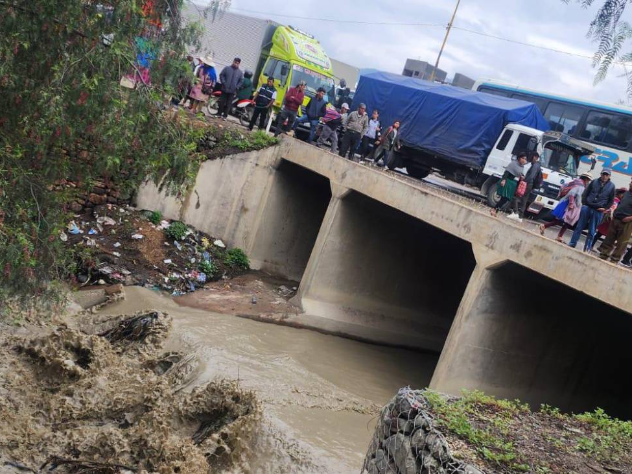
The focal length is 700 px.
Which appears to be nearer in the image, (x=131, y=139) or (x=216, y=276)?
(x=131, y=139)

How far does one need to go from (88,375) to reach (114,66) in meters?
4.96

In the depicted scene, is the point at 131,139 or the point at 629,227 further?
the point at 629,227

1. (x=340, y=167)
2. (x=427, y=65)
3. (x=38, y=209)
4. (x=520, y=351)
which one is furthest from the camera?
(x=427, y=65)

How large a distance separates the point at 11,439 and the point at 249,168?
971 centimetres

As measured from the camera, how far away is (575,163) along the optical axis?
1731 centimetres

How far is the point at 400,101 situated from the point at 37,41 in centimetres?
1517

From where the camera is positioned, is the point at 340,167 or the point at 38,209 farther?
the point at 340,167

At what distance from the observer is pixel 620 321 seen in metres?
13.0

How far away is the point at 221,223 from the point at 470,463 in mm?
12213

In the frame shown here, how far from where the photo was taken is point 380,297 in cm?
1580

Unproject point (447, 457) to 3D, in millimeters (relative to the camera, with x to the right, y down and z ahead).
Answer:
(954, 1598, 5054)

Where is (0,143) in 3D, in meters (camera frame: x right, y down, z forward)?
(-2.82, -0.84, 6.31)

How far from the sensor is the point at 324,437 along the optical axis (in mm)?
9375

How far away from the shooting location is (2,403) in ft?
28.1

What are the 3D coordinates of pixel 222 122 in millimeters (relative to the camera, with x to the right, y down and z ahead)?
(-2284, -2774, 17044)

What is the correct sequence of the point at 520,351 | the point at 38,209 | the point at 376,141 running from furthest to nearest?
the point at 376,141 → the point at 520,351 → the point at 38,209

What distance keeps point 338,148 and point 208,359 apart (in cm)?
879

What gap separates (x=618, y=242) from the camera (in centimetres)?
1070

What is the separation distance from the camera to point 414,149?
1959 cm

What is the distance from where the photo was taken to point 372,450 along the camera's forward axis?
600 cm

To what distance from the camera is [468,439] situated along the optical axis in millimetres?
5503

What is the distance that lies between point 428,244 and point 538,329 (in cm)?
443
